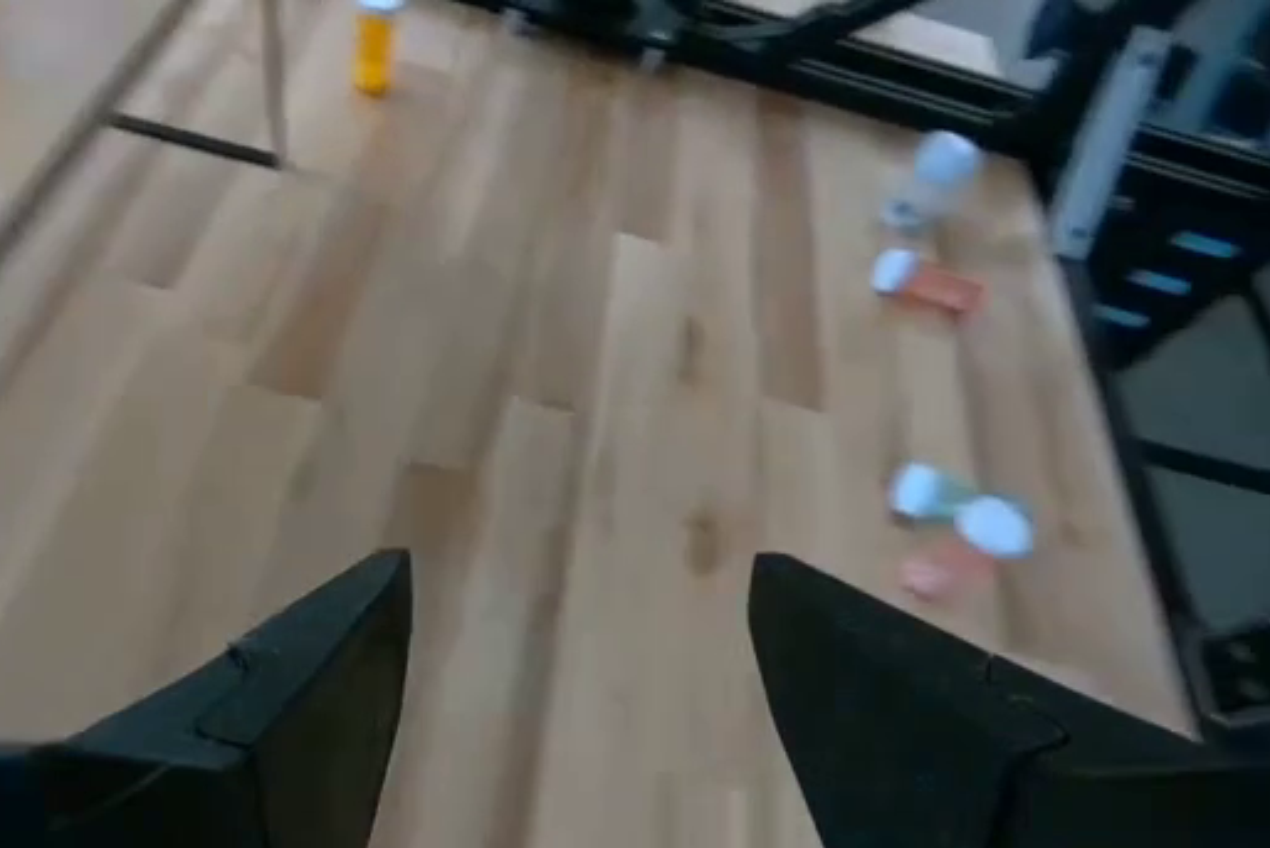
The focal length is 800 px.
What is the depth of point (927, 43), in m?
0.666
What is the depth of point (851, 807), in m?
0.083
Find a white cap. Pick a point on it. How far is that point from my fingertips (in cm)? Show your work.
Where the fingertips would meet: pixel (598, 592), depth ≈ 11.0 cm
White cap: pixel (994, 522), depth ≈ 35.1 cm
Ahead = object depth − fingertip depth = 35.1 − 11.0 = 24.1 cm
Right of the fingertips ≈ 19.8 cm
Down from the fingertips ≈ 1.2 cm
Total distance = √(ahead² + right² + down²) = √(24.1² + 19.8² + 1.2²) = 31.2 cm
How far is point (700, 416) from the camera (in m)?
0.428
